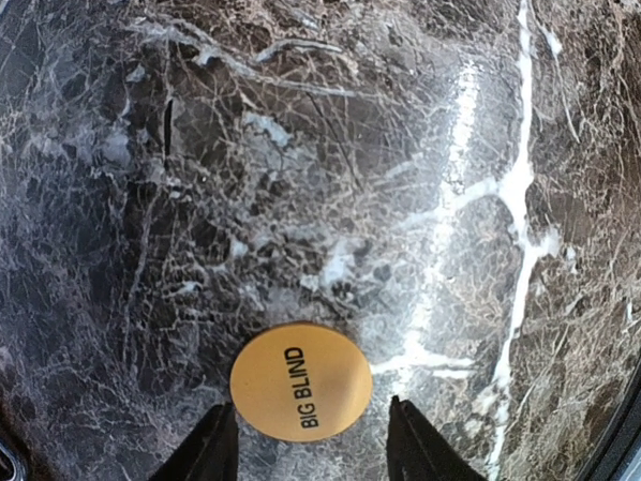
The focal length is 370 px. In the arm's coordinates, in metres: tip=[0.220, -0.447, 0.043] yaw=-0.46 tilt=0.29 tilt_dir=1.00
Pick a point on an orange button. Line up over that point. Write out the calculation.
Orange button: pixel (302, 378)
Spot straight below the gripper: (309, 377)
Error right in the picture ≈ -0.003 m
Error up in the picture ≈ -0.001 m
Picture right, in the arm's axes = (cos(yaw), sin(yaw)) = (cos(-0.46), sin(-0.46)) = (0.896, -0.444)
Picture up, in the arm's axes = (-sin(yaw), cos(yaw)) = (0.444, 0.896)
Move = error right × picture right + error up × picture up = -0.003 × (0.896, -0.444) + (-0.001) × (0.444, 0.896) = (-0.003, 0.000) m
New position = tip + move = (0.220, -0.447) + (-0.003, 0.000) = (0.217, -0.447) m
Length of the move = √((-0.003)² + 0.000²) = 0.003 m
Already lined up (within 0.02 m)? 0.003 < 0.02, so yes
